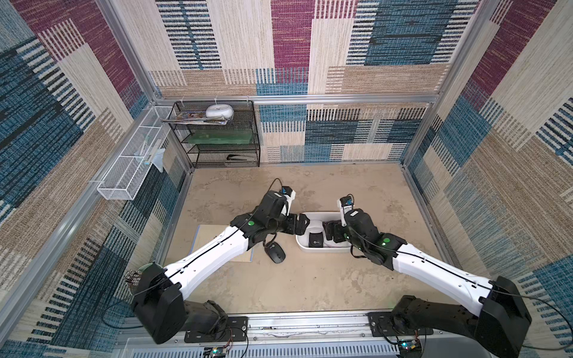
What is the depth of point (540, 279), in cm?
60.4
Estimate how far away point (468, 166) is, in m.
0.835
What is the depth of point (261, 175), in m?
1.201
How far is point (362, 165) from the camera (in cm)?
122.2
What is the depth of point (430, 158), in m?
1.058
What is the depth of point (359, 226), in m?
0.610
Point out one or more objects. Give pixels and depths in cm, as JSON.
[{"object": "black mesh shelf rack", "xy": [221, 133], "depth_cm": 110.0}, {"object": "green board on shelf", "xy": [219, 137], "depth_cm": 98.6}]
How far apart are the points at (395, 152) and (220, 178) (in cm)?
94.1
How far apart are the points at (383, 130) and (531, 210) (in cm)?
63.7
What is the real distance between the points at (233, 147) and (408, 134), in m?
0.888
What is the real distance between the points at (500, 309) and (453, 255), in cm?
60.6
